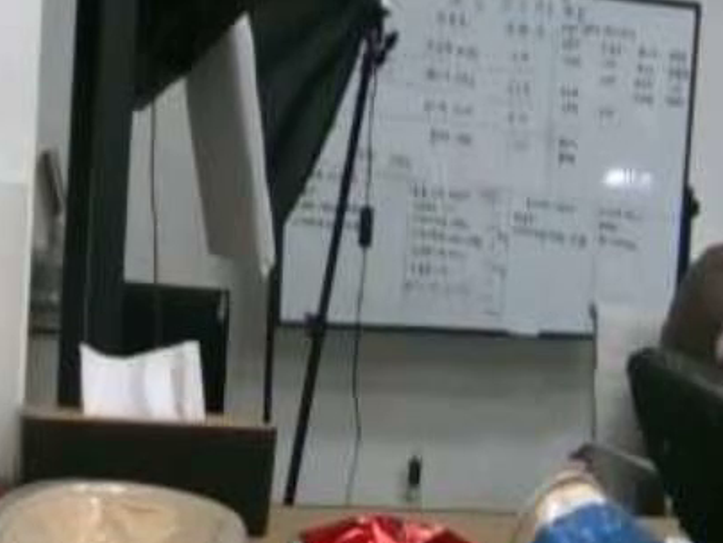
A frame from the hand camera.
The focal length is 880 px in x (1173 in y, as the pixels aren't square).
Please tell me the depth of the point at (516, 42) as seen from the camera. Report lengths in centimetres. approximately 297.6cm
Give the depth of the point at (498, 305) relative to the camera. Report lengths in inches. approximately 118.7in
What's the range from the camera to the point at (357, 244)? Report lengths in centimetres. approximately 281.8cm
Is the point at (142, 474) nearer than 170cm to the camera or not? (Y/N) Y
